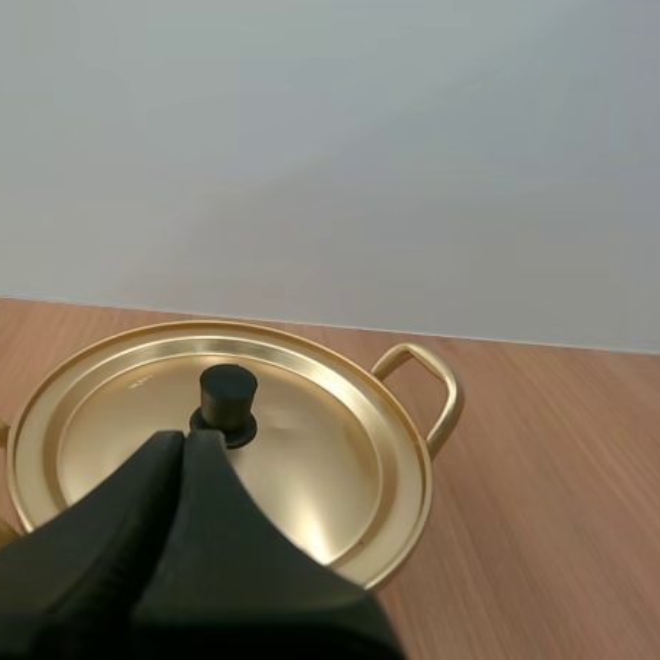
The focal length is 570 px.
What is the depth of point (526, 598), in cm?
25.6
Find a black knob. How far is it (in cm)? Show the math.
Location: (227, 384)
Edges: (200, 405), (251, 406)
Size in the image = √((251 - 200)² + (406 - 405)²) = 51 px
Physical size ≈ 1.9 cm
Distance from the camera = focal length · physical size / size in the image = 570 · 1.9 / 51 = 21.2 cm
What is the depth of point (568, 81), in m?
0.358
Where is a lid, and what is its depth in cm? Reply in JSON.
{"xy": [333, 460], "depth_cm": 23.2}
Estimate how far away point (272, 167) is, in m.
0.382
